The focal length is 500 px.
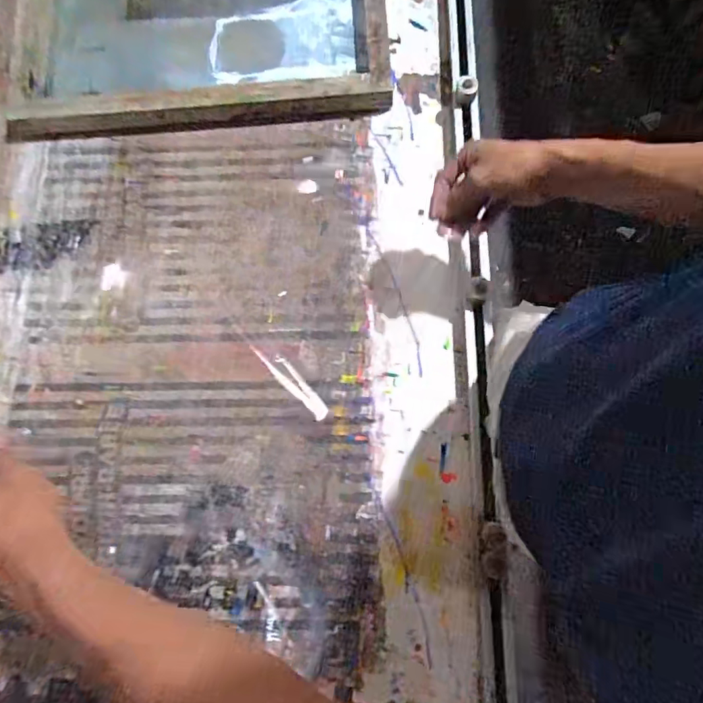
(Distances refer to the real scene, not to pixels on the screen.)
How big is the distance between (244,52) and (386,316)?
0.459 metres

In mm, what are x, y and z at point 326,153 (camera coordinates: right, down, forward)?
(-34, -295, 736)

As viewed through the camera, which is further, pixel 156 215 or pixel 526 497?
pixel 156 215

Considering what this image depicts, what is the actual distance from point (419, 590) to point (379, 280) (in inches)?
15.60

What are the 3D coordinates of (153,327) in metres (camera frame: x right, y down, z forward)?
(-0.270, -0.035, 0.715)

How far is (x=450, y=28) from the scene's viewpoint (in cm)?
74.2

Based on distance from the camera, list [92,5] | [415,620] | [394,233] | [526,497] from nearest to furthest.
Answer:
[526,497]
[415,620]
[394,233]
[92,5]

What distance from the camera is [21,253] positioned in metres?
0.744

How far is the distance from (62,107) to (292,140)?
0.326 meters

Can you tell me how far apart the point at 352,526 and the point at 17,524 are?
37.4 centimetres

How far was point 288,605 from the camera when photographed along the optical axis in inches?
24.98

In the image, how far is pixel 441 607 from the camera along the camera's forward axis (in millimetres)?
614

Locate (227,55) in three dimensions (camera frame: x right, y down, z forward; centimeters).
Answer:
(-18.3, -44.7, 74.9)

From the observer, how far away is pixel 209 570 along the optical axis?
65.0 centimetres

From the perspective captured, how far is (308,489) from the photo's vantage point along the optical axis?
659 millimetres

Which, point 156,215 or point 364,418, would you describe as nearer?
point 364,418

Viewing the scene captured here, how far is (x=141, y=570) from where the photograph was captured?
0.660 m

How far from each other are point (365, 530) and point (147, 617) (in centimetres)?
34.7

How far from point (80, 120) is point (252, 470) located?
55.5 centimetres

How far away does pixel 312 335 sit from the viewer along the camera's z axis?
2.268 feet

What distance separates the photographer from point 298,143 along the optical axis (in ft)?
2.418

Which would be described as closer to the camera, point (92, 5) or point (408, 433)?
point (408, 433)

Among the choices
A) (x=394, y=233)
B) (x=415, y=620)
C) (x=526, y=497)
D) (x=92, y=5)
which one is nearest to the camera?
(x=526, y=497)
